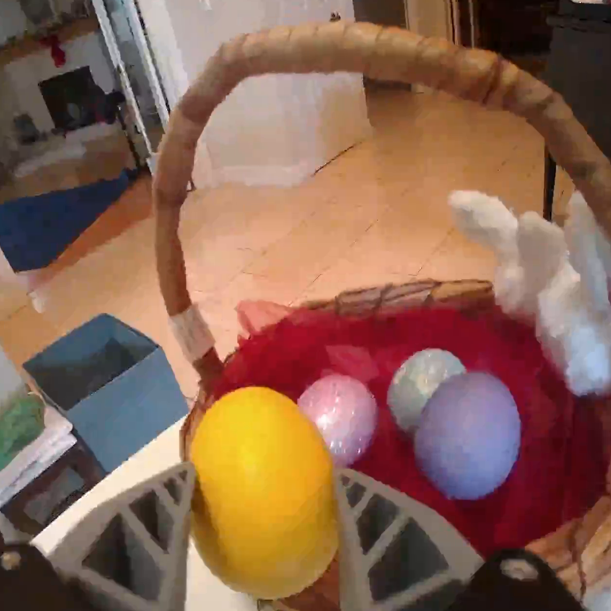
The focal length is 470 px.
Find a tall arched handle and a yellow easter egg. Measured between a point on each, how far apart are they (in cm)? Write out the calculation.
Tall arched handle: at (387, 54), depth ~ 12.9 cm
Yellow easter egg: at (262, 492), depth ~ 11.6 cm
Gap across the image ~ 12.6 cm
Depth gap = 12.9 - 11.6 = 1.3 cm
Straight-line distance = sqrt(gap across the image**2 + depth gap**2) = sqrt(12.6**2 + 1.3**2) = 12.7 cm
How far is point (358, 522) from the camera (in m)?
0.102
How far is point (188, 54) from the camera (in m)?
2.891
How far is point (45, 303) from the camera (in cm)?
255.4
